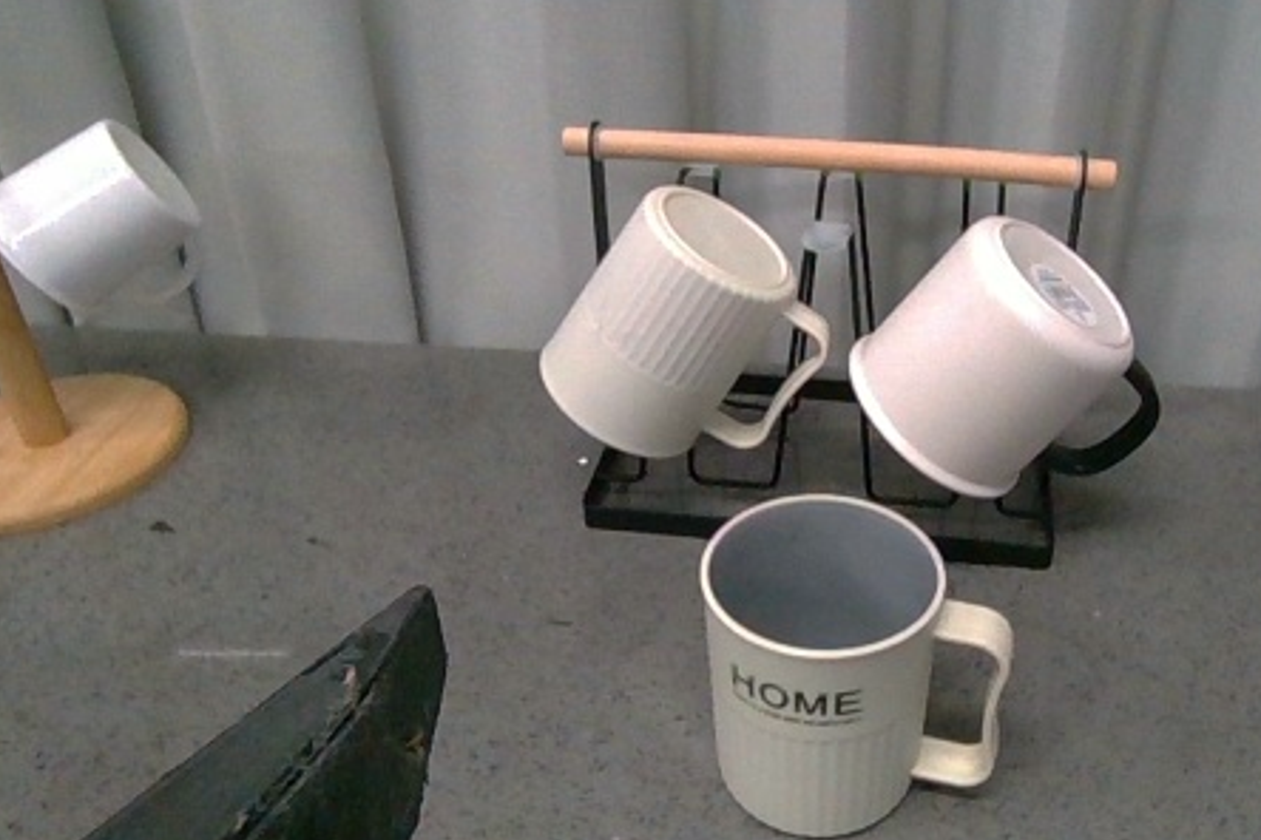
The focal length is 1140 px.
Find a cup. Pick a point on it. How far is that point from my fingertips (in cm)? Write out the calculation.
Where the fingertips would meet: at (882, 616), depth ≈ 10.0 cm
Cup: at (822, 699), depth ≈ 36.3 cm
Forward = object depth − fingertip depth = 36.3 − 10.0 = 26.3 cm
Right of the fingertips ≈ 0.1 cm
Down from the fingertips ≈ 8.6 cm
Distance = √(forward² + right² + down²) = √(26.3² + 0.1² + 8.6²) = 27.7 cm
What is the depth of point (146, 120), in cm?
66.2
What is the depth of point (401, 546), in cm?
54.0
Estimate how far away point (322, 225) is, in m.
0.67
